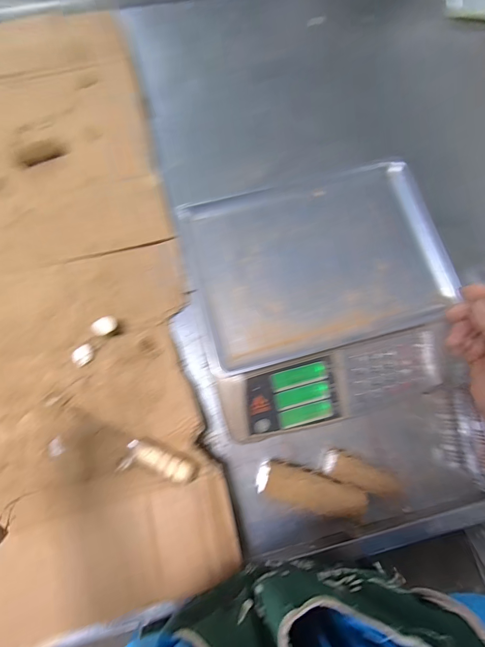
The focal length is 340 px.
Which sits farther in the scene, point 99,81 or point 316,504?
point 99,81

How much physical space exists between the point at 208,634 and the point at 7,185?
0.673m

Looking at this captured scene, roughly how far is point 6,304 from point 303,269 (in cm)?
45.5

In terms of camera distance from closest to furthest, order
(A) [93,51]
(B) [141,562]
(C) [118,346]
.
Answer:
(B) [141,562] → (C) [118,346] → (A) [93,51]

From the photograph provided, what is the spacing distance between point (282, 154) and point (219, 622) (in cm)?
64.3

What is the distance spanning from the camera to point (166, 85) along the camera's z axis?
0.630m

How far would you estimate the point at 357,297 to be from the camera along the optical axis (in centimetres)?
46.0

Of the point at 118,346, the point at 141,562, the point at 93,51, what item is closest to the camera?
the point at 141,562

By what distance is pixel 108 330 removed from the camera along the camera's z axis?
498 millimetres

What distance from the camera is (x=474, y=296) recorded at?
346mm

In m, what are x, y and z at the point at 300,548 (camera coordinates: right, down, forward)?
(0.078, 0.304, 0.461)

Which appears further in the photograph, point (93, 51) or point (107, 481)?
point (93, 51)

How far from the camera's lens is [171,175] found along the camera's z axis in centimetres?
59.3

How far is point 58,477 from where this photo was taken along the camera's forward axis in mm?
463

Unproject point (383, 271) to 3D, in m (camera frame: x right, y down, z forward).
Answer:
(0.190, -0.070, 0.460)

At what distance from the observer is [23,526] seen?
1.425 feet

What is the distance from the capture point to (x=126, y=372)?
51.1cm

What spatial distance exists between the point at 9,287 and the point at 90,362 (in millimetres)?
182

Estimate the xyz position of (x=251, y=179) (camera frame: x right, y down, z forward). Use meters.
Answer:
(0.016, -0.253, 0.601)

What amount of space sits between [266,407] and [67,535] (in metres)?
0.295

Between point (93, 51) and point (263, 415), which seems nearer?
point (263, 415)

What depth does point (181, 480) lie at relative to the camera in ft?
1.395

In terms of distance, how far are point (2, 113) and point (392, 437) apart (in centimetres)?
83.2
